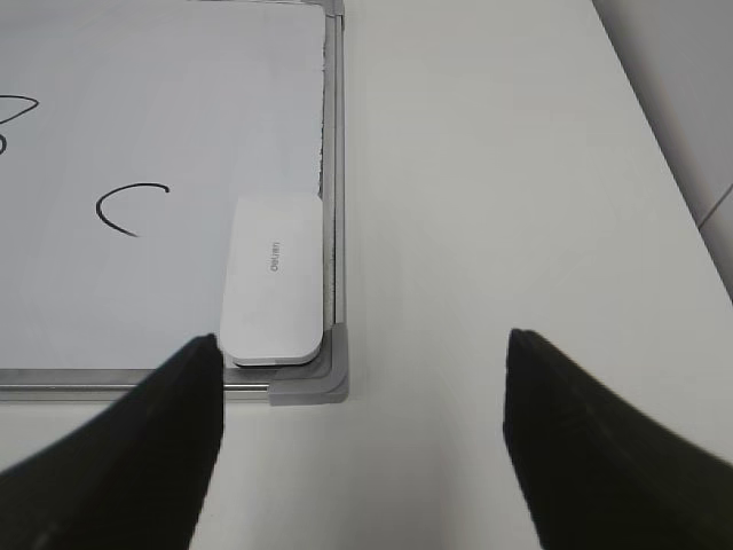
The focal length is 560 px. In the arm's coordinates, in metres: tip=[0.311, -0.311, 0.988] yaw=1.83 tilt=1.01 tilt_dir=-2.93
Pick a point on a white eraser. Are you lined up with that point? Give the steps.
White eraser: pixel (273, 287)
Spot straight below the gripper: (327, 524)
Offset right in the picture ≈ -0.038 m
Offset up in the picture ≈ 0.129 m
Picture right, in the arm's axes = (cos(yaw), sin(yaw)) = (cos(1.83), sin(1.83)) = (-0.256, 0.967)
Picture up, in the arm's axes = (-sin(yaw), cos(yaw)) = (-0.967, -0.256)
Move = offset right · picture right + offset up · picture up = -0.038 · (-0.256, 0.967) + 0.129 · (-0.967, -0.256) = (-0.115, -0.070) m
Goal = tip + move = (0.311, -0.311) + (-0.115, -0.070) = (0.196, -0.381) m
Distance to move = √((-0.115)² + (-0.070)²) = 0.135 m
Lined up (within 0.02 m)? 0.135 ≥ 0.02, so no
